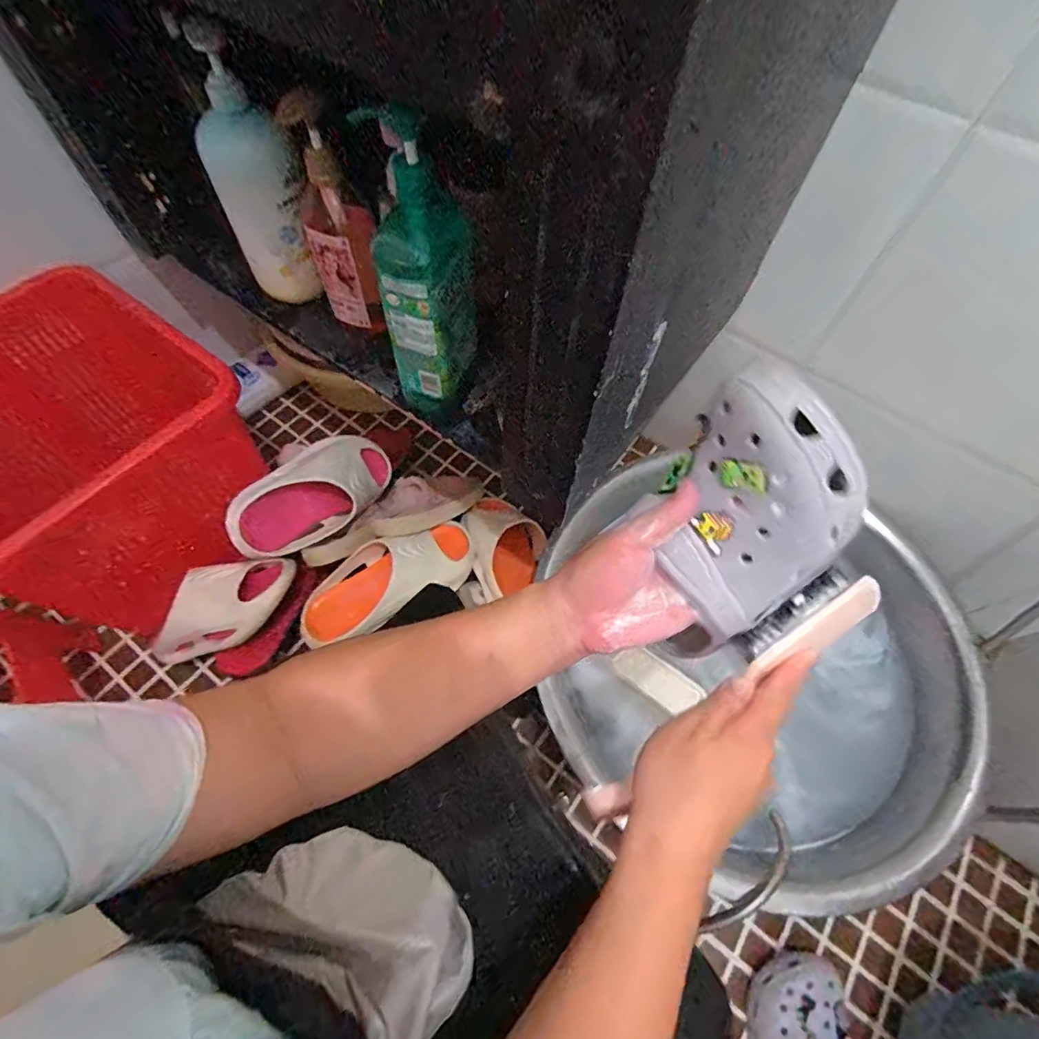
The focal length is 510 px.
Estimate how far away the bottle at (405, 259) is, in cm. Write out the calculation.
Endpoints: (393, 104), (446, 410)
True span: about 28.8 cm
Apparent span = sqrt((446 - 393)^2 + (410 - 104)^2) = 311 px
Depth = focal length * true span / apparent span = 510 * 28.8 / 311 = 47.2 cm
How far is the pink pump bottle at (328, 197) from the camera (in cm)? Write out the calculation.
Endpoints: (303, 88), (364, 331)
True span: about 26.3 cm
Apparent span = sqrt((364 - 303)^2 + (331 - 88)^2) = 251 px
Depth = focal length * true span / apparent span = 510 * 26.3 / 251 = 53.4 cm
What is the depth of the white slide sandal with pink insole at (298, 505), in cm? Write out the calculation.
Endpoints: (235, 548), (381, 447)
True span: about 26.3 cm
Apparent span = sqrt((381 - 235)^2 + (548 - 447)^2) = 178 px
Depth = focal length * true span / apparent span = 510 * 26.3 / 178 = 75.4 cm
